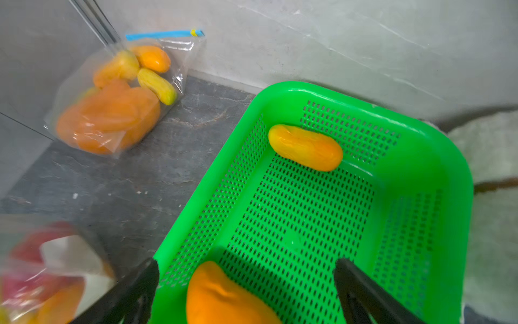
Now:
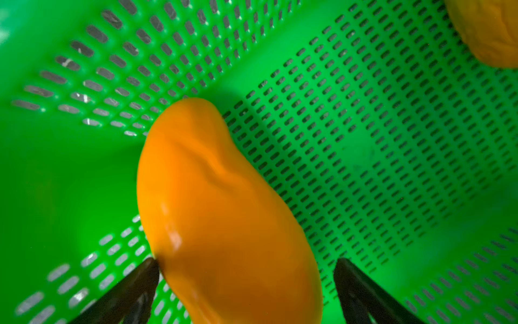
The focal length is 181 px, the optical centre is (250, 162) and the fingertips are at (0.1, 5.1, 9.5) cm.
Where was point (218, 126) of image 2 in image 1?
[216, 273]
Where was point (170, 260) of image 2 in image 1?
out of view
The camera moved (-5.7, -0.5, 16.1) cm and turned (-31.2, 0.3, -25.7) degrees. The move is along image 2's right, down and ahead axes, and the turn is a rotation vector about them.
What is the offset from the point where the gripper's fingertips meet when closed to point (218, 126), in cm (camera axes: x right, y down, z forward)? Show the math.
In image 1: (216, 273)
Lens distortion: small, but non-square pixels can throw off triangulation
Depth by eye ≈ 11.3 cm
Right of the camera = (x − centre x) × depth ÷ focal length = (218 − 250) × 11.3 ÷ 181 = -2.0 cm
Down from the camera = (y − centre y) × depth ÷ focal length = (126 − 162) × 11.3 ÷ 181 = -2.2 cm
Offset = (right, down, depth) − fingertips = (-2.0, -2.2, 11.3) − (0.1, 5.1, 9.5) = (-2.1, -7.3, 1.8) cm
Between the fingers? no
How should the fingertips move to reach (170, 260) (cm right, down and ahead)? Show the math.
In image 1: out of view, so can't triangulate
Depth by eye ≈ 8.9 cm
Right of the camera ≈ -3.9 cm
Down from the camera ≈ 4.5 cm
Offset = (right, down, depth) − fingertips = (-3.9, 4.5, 8.9) − (0.1, 5.1, 9.5) = (-4.0, -0.6, -0.6) cm
Between the fingers? maybe
